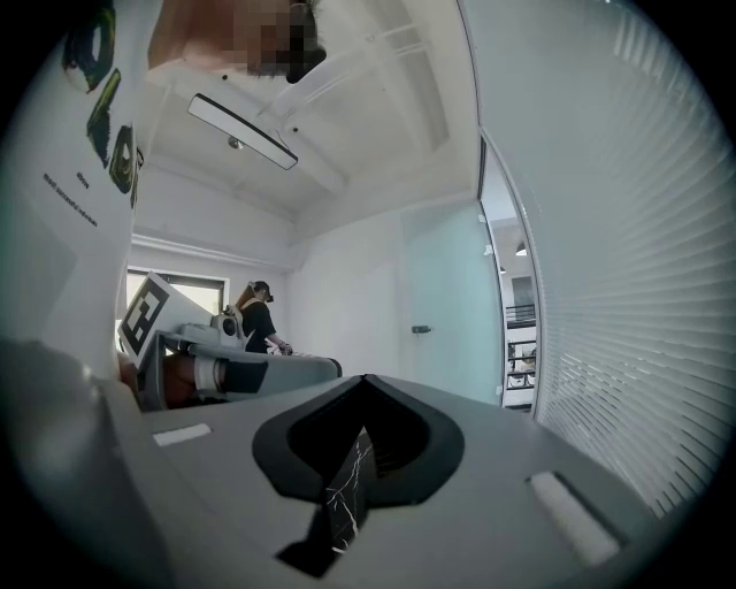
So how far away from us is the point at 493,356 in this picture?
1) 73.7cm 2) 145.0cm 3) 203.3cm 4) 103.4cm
2

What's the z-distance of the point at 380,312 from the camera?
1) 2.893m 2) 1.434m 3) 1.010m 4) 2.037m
4

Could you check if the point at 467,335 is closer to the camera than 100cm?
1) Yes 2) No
2

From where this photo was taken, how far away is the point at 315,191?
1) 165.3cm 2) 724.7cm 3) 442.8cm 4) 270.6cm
4

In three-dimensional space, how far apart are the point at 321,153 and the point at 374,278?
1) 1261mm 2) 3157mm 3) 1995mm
3

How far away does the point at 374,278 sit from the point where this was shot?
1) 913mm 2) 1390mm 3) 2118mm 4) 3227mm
3

